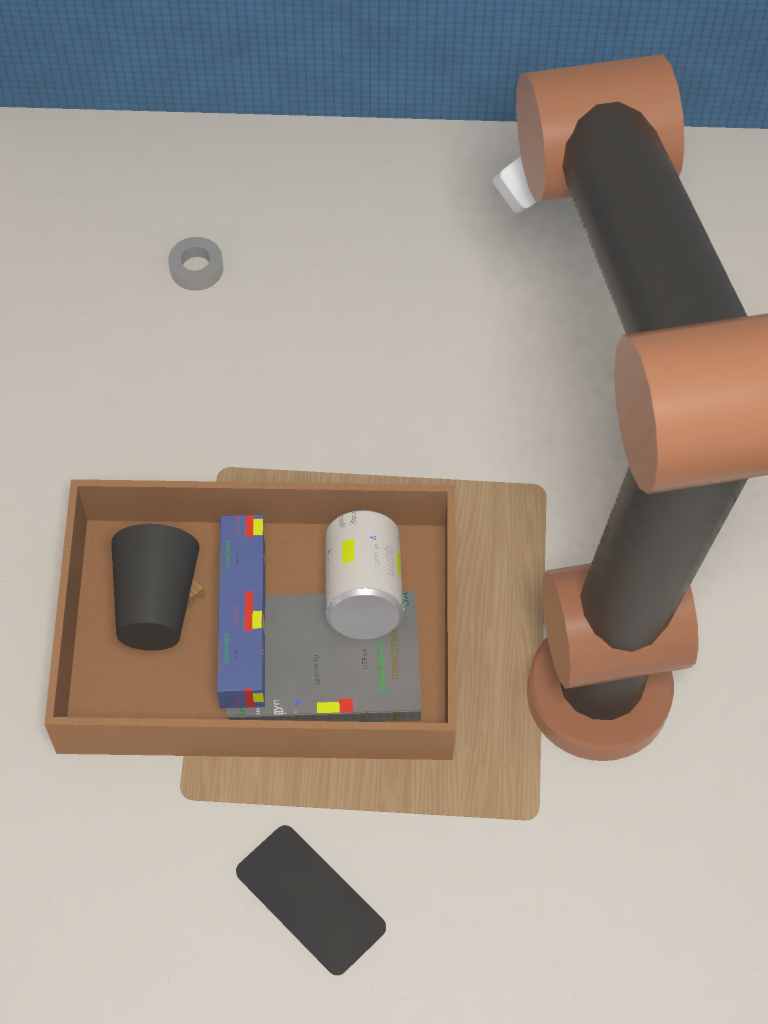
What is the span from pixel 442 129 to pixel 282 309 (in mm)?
309

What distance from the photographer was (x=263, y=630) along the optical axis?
179.7 cm

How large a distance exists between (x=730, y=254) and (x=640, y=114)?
0.618 meters

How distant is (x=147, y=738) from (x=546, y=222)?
757mm

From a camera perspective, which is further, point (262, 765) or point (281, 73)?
point (281, 73)

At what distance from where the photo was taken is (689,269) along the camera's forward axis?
51.09 inches

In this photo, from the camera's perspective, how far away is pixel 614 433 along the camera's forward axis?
6.466 feet

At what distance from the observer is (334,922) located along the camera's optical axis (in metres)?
1.711

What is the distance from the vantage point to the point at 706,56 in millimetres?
2066

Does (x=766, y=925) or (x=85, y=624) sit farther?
(x=85, y=624)

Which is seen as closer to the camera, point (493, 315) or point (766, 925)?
point (766, 925)

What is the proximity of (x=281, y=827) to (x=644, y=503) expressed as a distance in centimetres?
58.0

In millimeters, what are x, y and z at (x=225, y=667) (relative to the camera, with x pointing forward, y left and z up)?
(1761, 149, -146)

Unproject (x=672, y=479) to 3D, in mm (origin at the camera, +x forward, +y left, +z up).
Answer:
(1214, -187, 21)

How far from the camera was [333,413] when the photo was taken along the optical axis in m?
1.981

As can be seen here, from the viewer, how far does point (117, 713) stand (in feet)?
5.942

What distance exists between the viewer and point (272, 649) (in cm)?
181.8

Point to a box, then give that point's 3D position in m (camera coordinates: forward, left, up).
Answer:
(241, 612), at (1.792, 0.136, -0.096)

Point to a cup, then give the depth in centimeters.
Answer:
[152,584], 176.4 centimeters
